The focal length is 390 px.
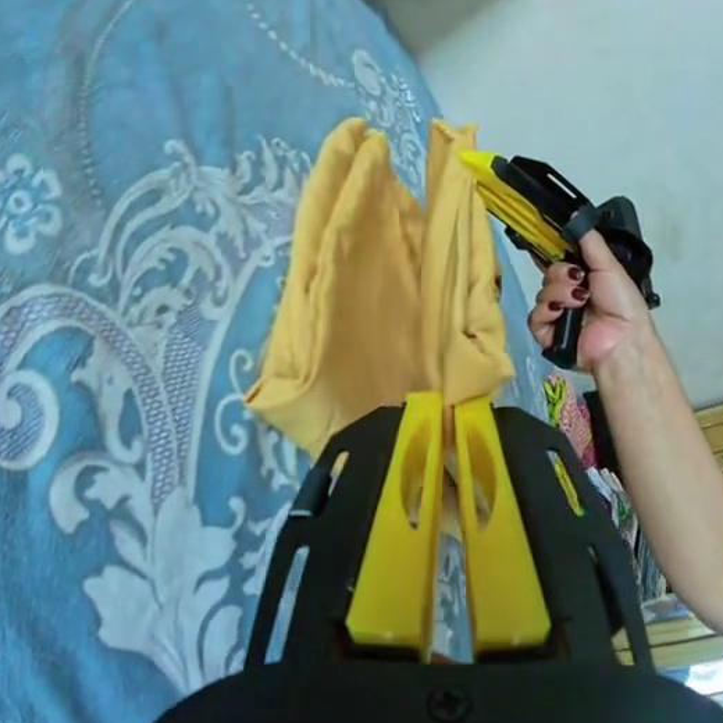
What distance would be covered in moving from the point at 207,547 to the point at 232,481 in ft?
0.108

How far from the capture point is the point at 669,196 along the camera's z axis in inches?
32.21

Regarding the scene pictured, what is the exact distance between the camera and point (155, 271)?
0.562 feet

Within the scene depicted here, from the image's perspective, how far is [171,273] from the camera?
0.179m

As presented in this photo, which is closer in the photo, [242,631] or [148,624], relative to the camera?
[148,624]

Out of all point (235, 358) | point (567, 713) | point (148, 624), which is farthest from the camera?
point (235, 358)

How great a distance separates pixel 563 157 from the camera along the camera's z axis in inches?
32.66

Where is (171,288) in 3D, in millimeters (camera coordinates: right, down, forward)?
(-91, -36, 178)

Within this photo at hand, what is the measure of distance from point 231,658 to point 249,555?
4.8cm

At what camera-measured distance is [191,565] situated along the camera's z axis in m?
0.142

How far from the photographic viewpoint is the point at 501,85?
2.393 feet

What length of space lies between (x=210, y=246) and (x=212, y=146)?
72mm

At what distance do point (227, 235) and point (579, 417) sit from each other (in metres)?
1.337

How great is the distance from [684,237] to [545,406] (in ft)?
2.330

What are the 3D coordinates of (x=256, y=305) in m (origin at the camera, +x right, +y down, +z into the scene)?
(-0.060, -0.032, 0.221)

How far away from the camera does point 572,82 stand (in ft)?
2.234

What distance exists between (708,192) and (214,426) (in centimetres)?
128.9

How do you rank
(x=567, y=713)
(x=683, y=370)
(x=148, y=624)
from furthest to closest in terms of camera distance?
(x=683, y=370)
(x=148, y=624)
(x=567, y=713)

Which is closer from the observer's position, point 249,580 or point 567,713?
point 567,713

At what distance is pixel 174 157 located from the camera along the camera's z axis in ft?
0.632

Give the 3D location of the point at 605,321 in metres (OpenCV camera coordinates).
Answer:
(0.192, -0.036, 0.270)

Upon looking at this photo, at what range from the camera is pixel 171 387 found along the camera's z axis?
16.6cm
